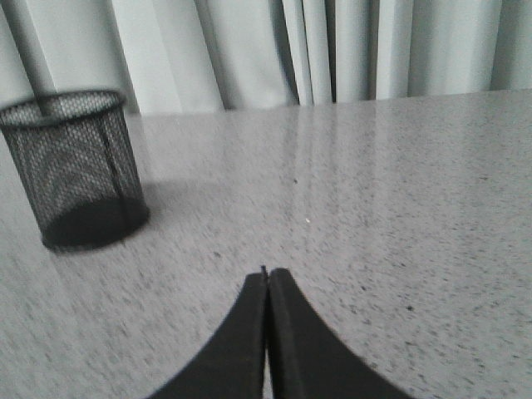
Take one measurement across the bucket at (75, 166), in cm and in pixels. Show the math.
True span ≈ 12.6 cm
Edge pixels: (58, 92), (90, 247)
Span in pixels = sqrt((90 - 58)^2 + (247 - 92)^2) = 158 px
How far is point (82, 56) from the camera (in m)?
0.597
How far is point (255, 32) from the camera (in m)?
0.596
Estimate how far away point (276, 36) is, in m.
0.596
